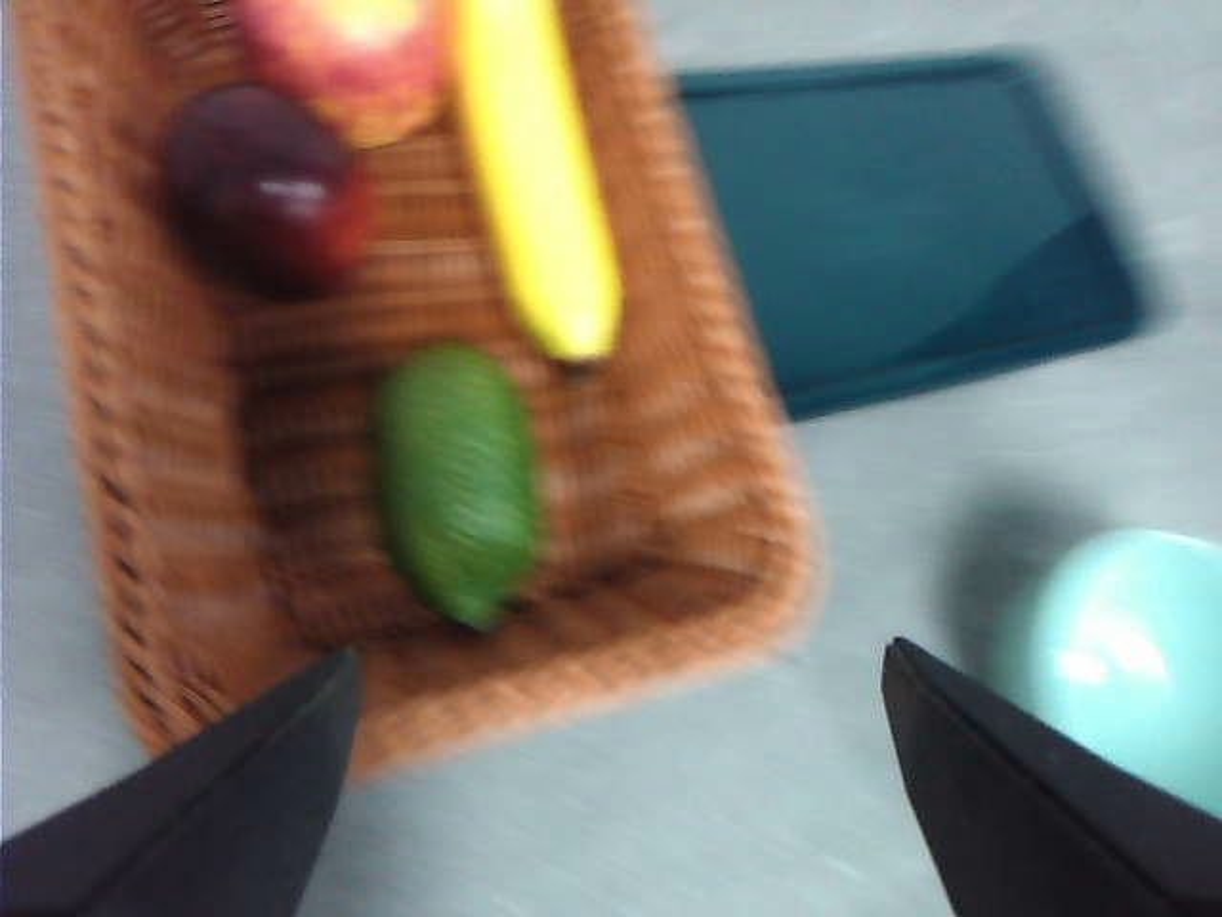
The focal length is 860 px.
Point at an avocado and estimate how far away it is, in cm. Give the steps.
Pixel: (453, 482)
Opposite edges: (444, 345), (474, 628)
Span in the image = sqrt((474 - 444)**2 + (628 - 345)**2) = 285 px
Physical span ~ 8.8 cm
Depth = focal length * physical span / span in the image = 860 * 8.8 / 285 = 26.6 cm
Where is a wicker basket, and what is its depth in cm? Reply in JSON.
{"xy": [115, 572], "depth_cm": 22.1}
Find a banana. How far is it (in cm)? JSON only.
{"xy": [535, 182], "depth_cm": 30.0}
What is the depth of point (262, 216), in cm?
25.8
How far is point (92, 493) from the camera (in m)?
0.225
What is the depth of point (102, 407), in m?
0.232
